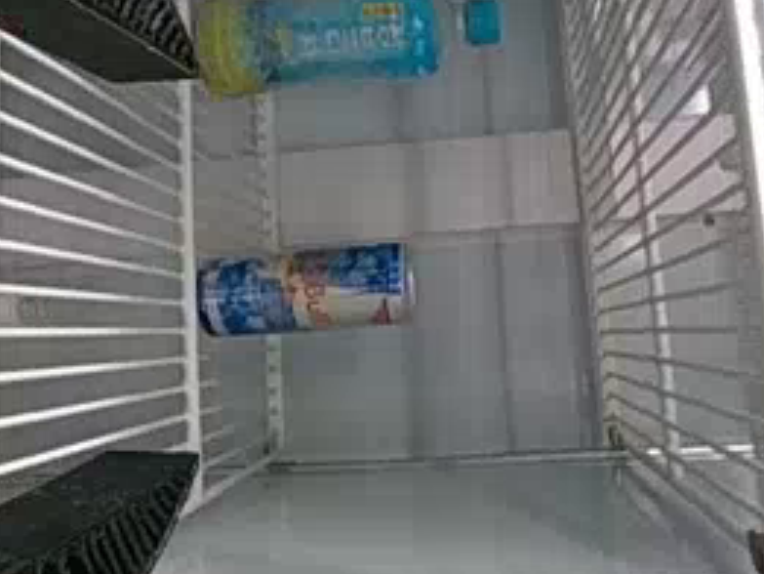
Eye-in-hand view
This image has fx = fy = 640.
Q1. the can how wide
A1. about 4.7 centimeters

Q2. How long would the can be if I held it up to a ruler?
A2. about 13.2 centimeters

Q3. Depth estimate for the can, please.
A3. about 38.8 centimeters

